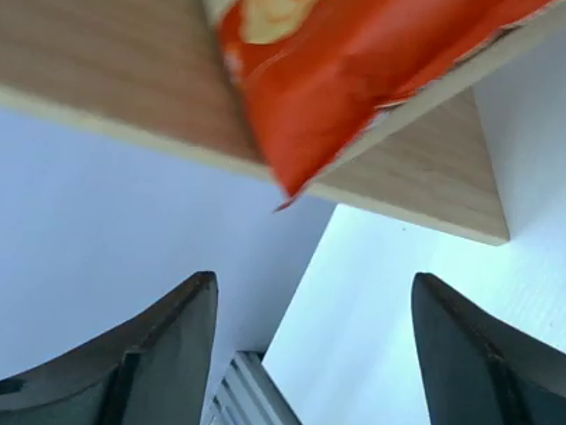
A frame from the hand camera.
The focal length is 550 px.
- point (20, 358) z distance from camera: 53.5 cm
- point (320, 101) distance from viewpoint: 21.1 cm
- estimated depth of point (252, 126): 28.4 cm
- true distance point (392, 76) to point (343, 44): 2.3 cm
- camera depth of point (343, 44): 19.1 cm
